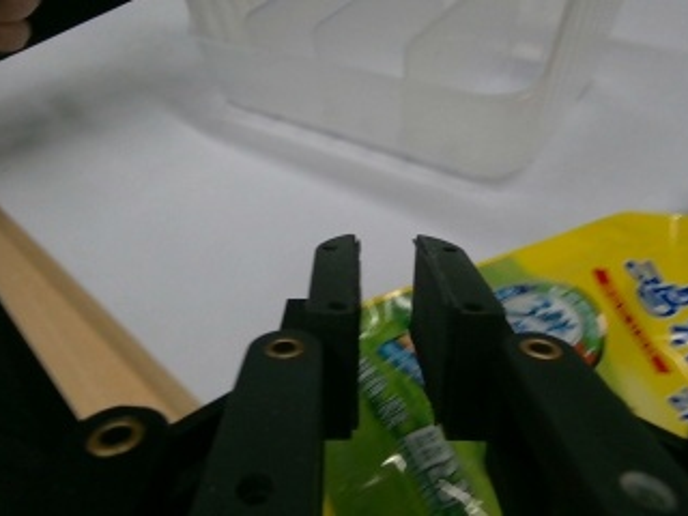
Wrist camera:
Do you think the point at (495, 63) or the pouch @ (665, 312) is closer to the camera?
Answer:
The pouch @ (665, 312)
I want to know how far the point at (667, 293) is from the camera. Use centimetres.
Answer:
16.4 cm
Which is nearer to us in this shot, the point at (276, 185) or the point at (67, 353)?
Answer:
The point at (67, 353)
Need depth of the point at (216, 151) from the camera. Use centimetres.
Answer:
28.8 cm
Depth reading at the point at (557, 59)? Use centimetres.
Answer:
19.2 cm
